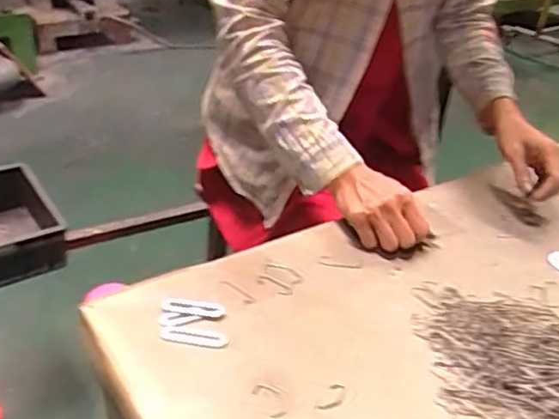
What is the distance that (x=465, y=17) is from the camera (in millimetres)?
932

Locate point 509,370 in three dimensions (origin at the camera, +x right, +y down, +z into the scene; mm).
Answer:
(195, 136, 497)

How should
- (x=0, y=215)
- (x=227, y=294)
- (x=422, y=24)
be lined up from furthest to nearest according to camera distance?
(x=0, y=215)
(x=422, y=24)
(x=227, y=294)

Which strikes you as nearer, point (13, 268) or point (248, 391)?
point (248, 391)

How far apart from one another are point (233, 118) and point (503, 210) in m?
0.406

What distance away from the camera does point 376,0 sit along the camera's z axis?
786 mm

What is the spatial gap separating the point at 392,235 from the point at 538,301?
0.531 ft

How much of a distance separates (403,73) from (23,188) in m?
0.939

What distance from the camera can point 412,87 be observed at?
0.912 metres

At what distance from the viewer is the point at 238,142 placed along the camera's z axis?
910mm

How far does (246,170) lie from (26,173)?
0.678 m

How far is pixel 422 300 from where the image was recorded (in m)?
0.581

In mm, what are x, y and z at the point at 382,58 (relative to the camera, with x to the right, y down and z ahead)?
(155, -226, 884)

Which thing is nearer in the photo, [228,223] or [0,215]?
[228,223]

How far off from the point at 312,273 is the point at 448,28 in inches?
21.43

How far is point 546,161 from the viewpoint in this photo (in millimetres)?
728

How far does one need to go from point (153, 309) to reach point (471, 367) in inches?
11.23

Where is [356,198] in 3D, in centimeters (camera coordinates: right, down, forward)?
(8.5, -1.2, 65.2)

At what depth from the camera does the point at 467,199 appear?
762 millimetres

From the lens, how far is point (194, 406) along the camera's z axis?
461 millimetres

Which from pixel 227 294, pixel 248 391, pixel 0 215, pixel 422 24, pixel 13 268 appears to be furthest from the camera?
pixel 0 215

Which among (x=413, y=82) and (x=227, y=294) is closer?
(x=227, y=294)

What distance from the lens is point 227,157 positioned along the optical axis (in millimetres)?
918
